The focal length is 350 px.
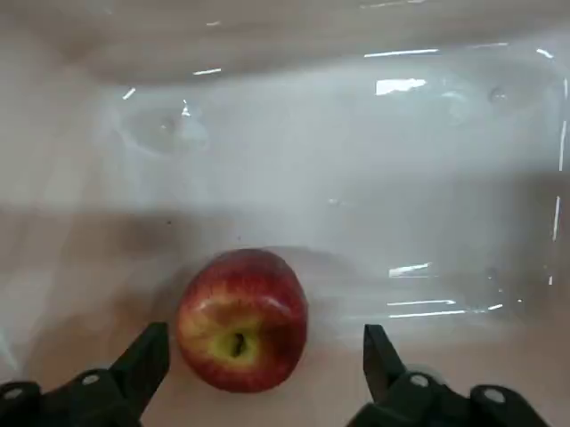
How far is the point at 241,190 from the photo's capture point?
0.23 metres

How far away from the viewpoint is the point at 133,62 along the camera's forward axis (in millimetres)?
213

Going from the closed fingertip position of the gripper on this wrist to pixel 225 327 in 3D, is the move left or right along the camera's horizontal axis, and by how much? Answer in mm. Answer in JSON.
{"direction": "left", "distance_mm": 23}

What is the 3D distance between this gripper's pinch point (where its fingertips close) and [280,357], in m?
0.03

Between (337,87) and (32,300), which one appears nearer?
(337,87)

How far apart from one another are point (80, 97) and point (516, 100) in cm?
27.1

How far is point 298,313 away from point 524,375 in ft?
0.49

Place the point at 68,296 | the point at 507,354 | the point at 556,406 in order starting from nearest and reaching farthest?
the point at 556,406, the point at 507,354, the point at 68,296

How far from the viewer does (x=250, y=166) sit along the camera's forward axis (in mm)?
223

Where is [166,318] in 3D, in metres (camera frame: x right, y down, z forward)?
(-0.086, 0.072, 0.247)

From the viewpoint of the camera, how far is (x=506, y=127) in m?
0.21

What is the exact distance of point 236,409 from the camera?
0.25 m

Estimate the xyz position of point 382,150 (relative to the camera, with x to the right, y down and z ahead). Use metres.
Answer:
(0.060, -0.043, 0.217)

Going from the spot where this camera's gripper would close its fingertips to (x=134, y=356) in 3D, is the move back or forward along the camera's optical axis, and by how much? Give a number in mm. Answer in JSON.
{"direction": "back", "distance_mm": 43}

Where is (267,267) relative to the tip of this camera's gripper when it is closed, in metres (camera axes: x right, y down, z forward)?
(-0.002, -0.023, 0.037)

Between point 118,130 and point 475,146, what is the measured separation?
0.23 metres

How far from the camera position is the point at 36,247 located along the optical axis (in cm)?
24.2

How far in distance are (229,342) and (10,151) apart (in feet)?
0.65

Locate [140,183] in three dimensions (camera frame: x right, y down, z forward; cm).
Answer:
(-9.7, -2.3, 22.7)

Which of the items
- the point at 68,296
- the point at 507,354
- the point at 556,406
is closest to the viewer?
the point at 556,406

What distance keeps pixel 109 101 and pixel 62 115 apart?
0.109 feet

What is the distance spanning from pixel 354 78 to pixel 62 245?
22.6 cm

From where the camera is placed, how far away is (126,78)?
0.21 metres

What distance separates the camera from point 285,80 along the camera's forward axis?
21.1cm

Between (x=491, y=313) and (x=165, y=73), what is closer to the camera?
(x=165, y=73)

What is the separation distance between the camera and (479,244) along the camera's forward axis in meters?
0.23

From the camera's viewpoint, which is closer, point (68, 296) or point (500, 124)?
point (500, 124)
